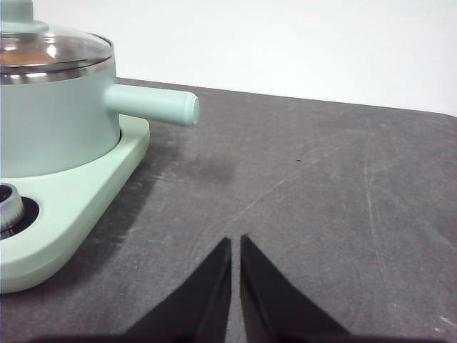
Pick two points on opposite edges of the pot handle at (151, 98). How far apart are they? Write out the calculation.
True size: about 2.9 cm
Opposite edges: (149, 118), (153, 88)
Size in pixels = sqrt((153 - 149)^2 + (118 - 88)^2) = 30 px
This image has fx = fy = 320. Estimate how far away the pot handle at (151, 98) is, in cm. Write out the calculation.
Distance from the camera = focal length * true size / size in pixels = 320 * 2.9 / 30 = 30.9 cm
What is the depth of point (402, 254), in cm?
31.4
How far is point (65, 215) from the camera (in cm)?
23.9
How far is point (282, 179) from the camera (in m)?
0.415
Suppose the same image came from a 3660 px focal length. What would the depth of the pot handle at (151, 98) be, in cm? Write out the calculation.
Distance from the camera = focal length * true size / size in pixels = 3660 * 2.9 / 30 = 353.8 cm
